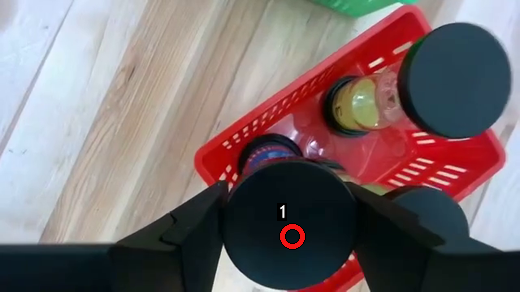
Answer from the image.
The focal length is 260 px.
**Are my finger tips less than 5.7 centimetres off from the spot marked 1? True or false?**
true

